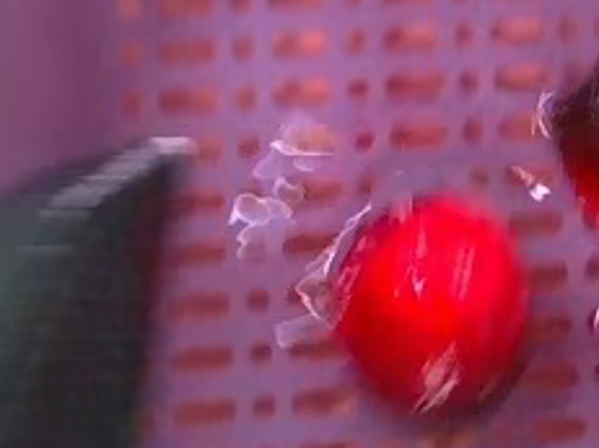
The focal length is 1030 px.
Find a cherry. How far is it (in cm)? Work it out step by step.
Pixel: (431, 278)
Edge pixels: (430, 198), (430, 413)
Span in pixels = 413 - 198 = 215 px
Real span ≈ 3.1 cm
Depth = focal length * real span / span in pixels = 1030 * 3.1 / 215 = 14.9 cm
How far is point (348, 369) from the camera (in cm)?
15.4
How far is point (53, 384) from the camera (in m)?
0.067
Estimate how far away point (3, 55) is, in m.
0.160
